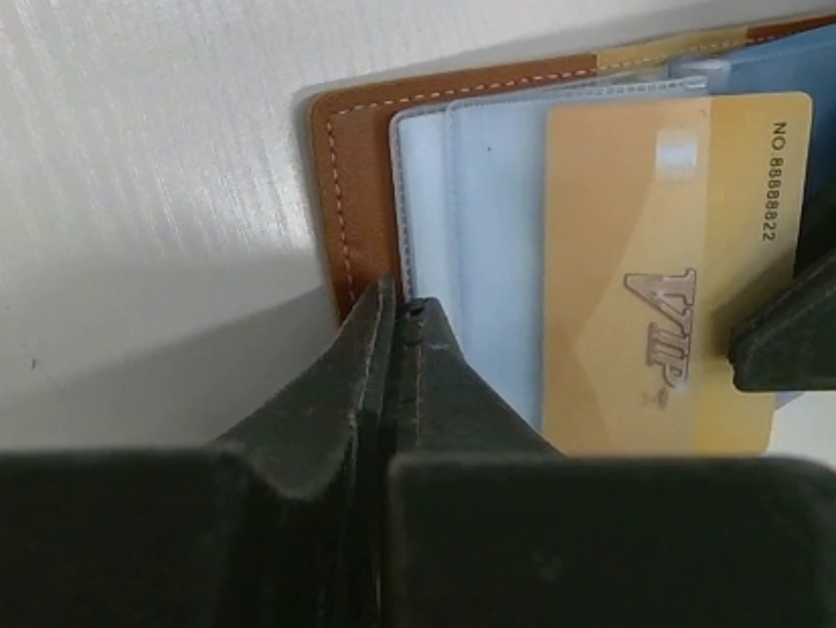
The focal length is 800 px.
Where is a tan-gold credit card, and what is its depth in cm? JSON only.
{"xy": [675, 195], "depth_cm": 15.1}
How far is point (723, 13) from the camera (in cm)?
18.9
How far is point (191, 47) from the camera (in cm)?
12.8
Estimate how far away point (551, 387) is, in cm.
16.2
